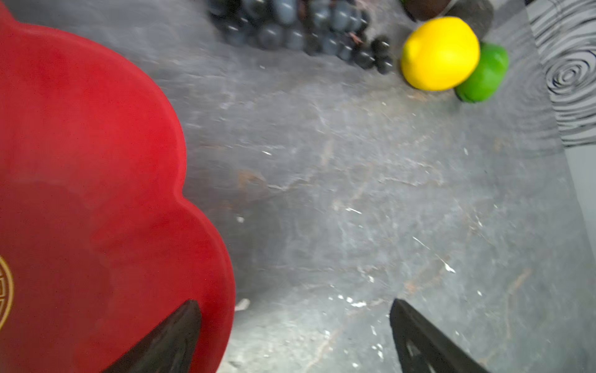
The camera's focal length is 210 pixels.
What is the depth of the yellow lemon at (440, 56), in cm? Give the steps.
Physical size ≈ 7.2 cm
Edges: (421, 26), (458, 84)
Size in pixels = √((458 - 421)² + (84 - 26)²) = 69 px
Distance = focal length × physical size / size in pixels = 210 × 7.2 / 69 = 21.9 cm
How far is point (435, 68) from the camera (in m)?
0.22
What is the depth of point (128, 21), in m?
0.14
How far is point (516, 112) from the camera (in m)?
0.37
